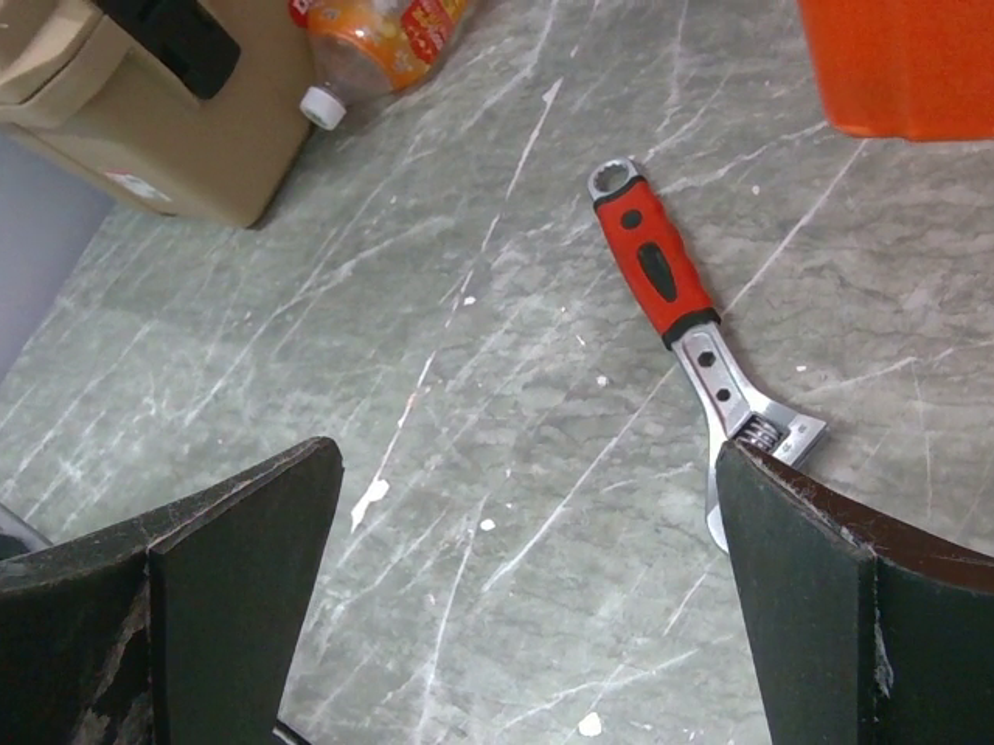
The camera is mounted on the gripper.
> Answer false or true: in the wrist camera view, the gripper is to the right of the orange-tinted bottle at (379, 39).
true
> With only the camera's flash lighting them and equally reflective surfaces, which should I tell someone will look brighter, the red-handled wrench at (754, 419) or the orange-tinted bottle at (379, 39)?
the red-handled wrench
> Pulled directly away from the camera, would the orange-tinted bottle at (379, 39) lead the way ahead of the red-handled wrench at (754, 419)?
yes
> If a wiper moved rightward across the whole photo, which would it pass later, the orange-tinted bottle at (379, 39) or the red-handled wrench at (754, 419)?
the red-handled wrench
